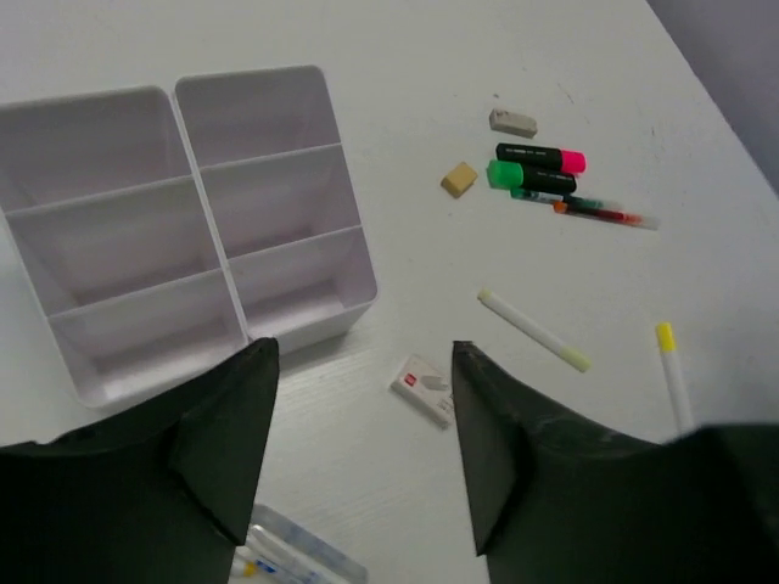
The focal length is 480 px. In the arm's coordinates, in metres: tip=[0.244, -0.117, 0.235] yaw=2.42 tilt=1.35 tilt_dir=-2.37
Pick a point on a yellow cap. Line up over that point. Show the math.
Yellow cap: at (663, 329)
Going straight down, the gripper lands at: (274, 449)
Offset right in the picture ≈ 0.378 m
Offset up in the picture ≈ 0.135 m
Picture right, in the arm's axes = (cos(yaw), sin(yaw)) = (cos(2.42), sin(2.42)) = (-0.751, 0.661)
Picture up, in the arm's axes = (-sin(yaw), cos(yaw)) = (-0.661, -0.751)
Move = offset right · picture right + offset up · picture up = 0.378 · (-0.751, 0.661) + 0.135 · (-0.661, -0.751) = (-0.373, 0.148) m
Target = tip + move = (0.244, -0.117) + (-0.373, 0.148) = (-0.129, 0.031) m
Length of the move = √((-0.373)² + 0.148²) = 0.401 m
Lined up before moving (within 0.02 m)? 0.401 ≥ 0.02, so no
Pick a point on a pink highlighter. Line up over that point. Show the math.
Pink highlighter: at (539, 157)
Going straight down, the gripper lands at: (274, 449)
Offset right in the picture ≈ 0.245 m
Offset up in the picture ≈ 0.309 m
Picture right, in the arm's axes = (cos(yaw), sin(yaw)) = (cos(2.42), sin(2.42)) = (-0.751, 0.661)
Picture up, in the arm's axes = (-sin(yaw), cos(yaw)) = (-0.661, -0.751)
Move = offset right · picture right + offset up · picture up = 0.245 · (-0.751, 0.661) + 0.309 · (-0.661, -0.751) = (-0.388, -0.070) m
Target = tip + move = (0.244, -0.117) + (-0.388, -0.070) = (-0.144, -0.187) m
Length of the move = √((-0.388)² + (-0.070)²) = 0.394 m
Lined up before moving (within 0.02 m)? 0.394 ≥ 0.02, so no
